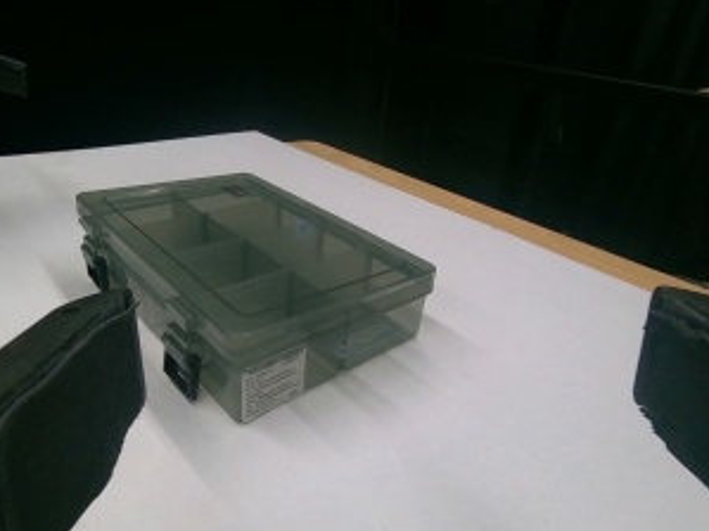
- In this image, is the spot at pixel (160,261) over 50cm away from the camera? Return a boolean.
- False
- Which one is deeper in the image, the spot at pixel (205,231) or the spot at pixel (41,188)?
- The spot at pixel (41,188)
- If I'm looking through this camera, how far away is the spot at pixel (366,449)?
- 22.8cm
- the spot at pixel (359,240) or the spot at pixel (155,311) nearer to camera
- The spot at pixel (155,311)
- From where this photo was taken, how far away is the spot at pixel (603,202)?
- 205.5cm
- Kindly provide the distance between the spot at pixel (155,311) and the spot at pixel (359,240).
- 12.9cm
